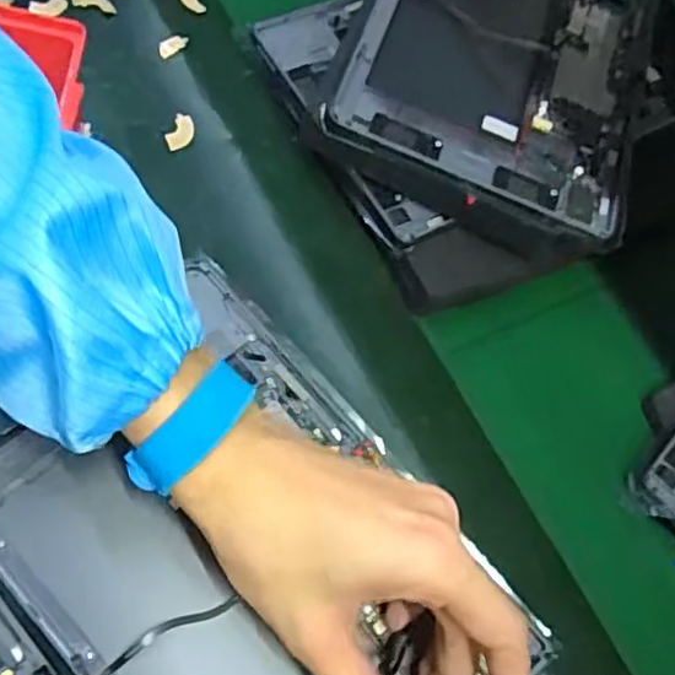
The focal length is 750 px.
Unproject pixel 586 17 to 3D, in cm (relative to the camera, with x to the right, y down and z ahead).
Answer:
(14.9, -19.3, 50.2)

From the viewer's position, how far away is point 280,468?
269 millimetres

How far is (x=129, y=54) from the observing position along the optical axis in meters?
0.465

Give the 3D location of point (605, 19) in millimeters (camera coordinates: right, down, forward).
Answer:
(163, -194, 508)

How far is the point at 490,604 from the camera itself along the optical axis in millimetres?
260

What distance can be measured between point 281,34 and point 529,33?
5.92 inches

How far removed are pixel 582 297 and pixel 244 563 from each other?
0.304m

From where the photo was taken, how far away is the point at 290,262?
42.2 centimetres

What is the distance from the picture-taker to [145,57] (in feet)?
1.537

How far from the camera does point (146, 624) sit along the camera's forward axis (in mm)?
308

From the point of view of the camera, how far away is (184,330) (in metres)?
0.273

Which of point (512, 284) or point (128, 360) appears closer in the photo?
point (128, 360)

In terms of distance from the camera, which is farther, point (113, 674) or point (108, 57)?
point (108, 57)

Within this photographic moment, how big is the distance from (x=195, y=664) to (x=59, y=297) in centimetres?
17.4

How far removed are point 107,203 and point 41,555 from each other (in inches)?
6.31

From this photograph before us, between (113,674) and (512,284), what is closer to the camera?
(113,674)

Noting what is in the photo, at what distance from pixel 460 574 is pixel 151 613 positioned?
5.50 inches

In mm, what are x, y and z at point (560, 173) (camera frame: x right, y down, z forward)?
(121, -88, 442)

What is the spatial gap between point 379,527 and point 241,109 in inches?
11.69

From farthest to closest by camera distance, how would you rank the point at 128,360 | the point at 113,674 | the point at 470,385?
the point at 470,385, the point at 113,674, the point at 128,360

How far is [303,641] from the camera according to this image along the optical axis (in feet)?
0.897

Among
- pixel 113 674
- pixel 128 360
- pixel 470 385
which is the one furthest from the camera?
pixel 470 385

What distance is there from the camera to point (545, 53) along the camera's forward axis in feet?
1.588
